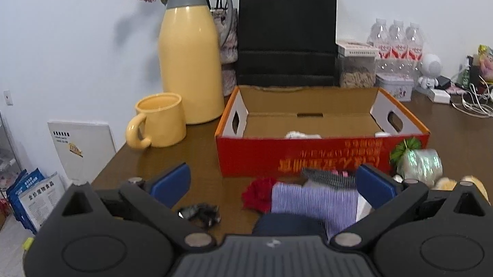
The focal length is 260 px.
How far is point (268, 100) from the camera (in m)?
0.565
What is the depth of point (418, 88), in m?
0.766
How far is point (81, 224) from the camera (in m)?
0.053
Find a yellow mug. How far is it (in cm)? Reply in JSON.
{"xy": [160, 116], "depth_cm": 42.6}
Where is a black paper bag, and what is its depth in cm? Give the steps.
Position in the image: (287, 16)
Edges: (239, 14), (336, 15)
Size in the image = sqrt((336 - 239)^2 + (15 - 14)^2) = 97 px
Actual size: about 24.8 cm
Distance from the camera = focal length * actual size / size in the image = 260 * 24.8 / 97 = 66.5 cm
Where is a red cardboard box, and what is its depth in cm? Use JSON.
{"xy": [257, 118], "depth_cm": 56.1}
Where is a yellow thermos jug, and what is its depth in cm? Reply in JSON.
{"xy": [188, 45], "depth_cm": 48.1}
